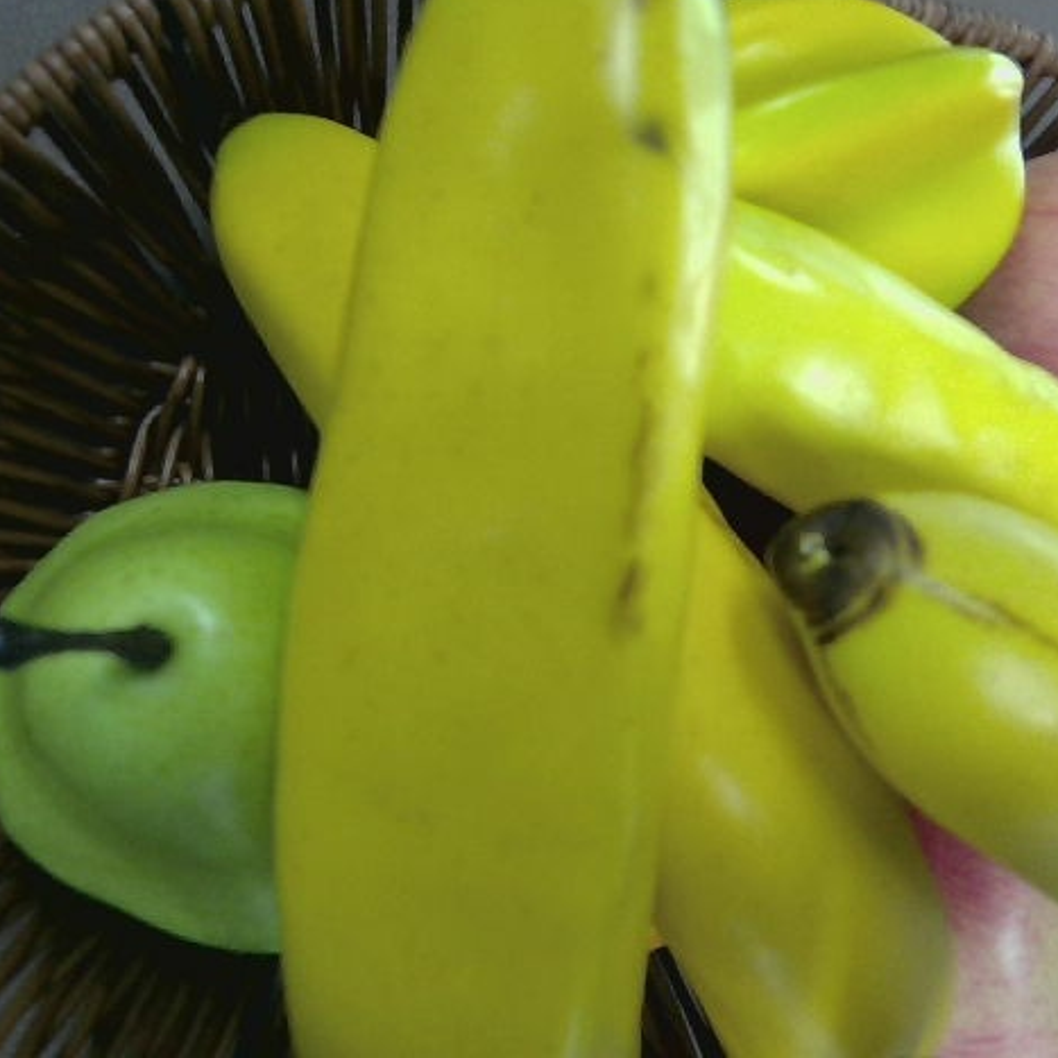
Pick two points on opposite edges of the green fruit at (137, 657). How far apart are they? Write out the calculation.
Physical span ≈ 5.7 cm
Endpoints: (123, 912), (147, 496)
Apparent span = √((147 - 123)² + (912 - 496)²) = 417 px
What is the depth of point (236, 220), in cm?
15.4
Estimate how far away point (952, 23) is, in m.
0.21
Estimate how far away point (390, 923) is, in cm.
10.8
